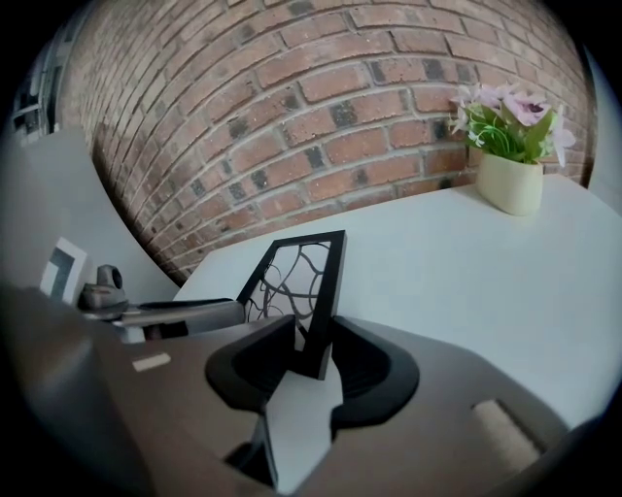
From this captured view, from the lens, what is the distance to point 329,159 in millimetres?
242

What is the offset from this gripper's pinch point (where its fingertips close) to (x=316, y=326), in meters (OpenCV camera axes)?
(0.009, 0.012, 0.002)

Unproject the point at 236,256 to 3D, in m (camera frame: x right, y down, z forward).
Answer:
(-0.164, 0.024, 0.294)

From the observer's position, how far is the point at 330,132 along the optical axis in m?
0.212

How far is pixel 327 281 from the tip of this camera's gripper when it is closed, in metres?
0.037

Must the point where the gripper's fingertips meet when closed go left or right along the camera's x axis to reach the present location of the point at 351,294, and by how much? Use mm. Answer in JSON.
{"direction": "right", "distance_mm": 45}

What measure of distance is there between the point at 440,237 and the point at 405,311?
0.356 feet

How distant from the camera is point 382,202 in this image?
27.9cm

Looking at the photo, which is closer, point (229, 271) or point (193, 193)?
point (229, 271)

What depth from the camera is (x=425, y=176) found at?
23.2cm

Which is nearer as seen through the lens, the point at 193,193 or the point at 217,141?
the point at 217,141

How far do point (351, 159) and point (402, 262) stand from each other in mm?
198

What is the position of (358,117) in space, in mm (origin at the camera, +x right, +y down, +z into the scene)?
(74, -211, 192)

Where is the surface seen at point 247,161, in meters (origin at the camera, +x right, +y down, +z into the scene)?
(-0.130, -0.166, 0.252)

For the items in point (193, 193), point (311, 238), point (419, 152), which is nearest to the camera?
point (311, 238)

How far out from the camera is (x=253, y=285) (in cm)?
15.1

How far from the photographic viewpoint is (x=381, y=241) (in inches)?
7.11

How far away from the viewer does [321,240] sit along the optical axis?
160 millimetres

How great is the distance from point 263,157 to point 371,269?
267 millimetres

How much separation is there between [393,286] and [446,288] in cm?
5.0

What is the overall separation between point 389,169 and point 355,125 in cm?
9.9

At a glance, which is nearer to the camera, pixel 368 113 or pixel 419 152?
pixel 368 113

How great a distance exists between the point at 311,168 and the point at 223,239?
1.030ft

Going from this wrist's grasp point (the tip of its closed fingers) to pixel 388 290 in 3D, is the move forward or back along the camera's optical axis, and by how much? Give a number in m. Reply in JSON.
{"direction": "forward", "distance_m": 0.021}

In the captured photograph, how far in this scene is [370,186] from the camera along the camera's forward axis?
263 mm

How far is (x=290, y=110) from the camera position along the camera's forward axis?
193 millimetres

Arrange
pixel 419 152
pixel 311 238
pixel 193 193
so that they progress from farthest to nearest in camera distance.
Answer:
pixel 193 193 > pixel 419 152 > pixel 311 238
